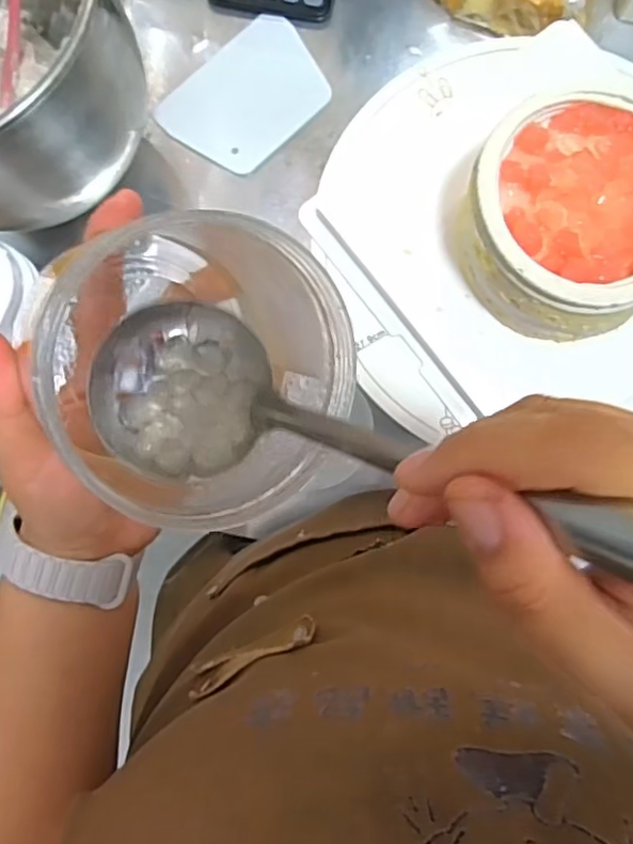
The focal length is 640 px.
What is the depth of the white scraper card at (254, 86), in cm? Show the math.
Edge pixels: (174, 140), (297, 30)
Physical span ≈ 14.9 cm
Apparent span = √((297 - 174)² + (140 - 30)²) = 165 px
Distance = focal length × physical span / apparent span = 640 × 14.9 / 165 = 57.8 cm
